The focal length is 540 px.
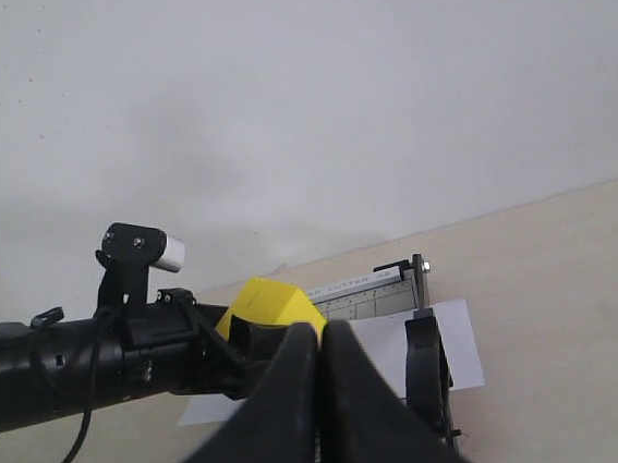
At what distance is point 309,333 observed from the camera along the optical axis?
110 mm

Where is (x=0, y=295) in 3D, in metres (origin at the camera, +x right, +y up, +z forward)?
(-0.465, -0.097, 0.834)

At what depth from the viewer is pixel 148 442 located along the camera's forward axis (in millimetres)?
551

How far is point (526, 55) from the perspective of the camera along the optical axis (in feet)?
1.918

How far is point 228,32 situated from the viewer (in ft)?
1.985

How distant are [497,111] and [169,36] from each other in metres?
0.388

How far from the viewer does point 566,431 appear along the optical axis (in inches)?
15.31

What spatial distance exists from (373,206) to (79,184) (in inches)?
15.42

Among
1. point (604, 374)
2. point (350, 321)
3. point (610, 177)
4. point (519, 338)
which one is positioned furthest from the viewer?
point (610, 177)

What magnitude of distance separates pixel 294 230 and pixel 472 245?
233 mm

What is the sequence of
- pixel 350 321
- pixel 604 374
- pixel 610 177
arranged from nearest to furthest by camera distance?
pixel 604 374 → pixel 350 321 → pixel 610 177

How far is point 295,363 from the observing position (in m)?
0.096

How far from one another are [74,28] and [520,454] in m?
0.620

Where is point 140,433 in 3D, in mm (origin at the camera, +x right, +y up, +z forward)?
(-174, -208, 570)

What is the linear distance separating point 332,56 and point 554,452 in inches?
17.50

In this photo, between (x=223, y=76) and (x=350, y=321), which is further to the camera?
(x=223, y=76)

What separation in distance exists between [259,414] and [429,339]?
0.266 m

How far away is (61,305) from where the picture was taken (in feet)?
2.733

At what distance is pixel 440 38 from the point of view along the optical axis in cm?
58.5

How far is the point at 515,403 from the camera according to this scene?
1.399 feet

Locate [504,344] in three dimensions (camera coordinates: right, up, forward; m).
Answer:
(0.175, -0.102, 0.484)

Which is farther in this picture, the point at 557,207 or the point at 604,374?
the point at 557,207
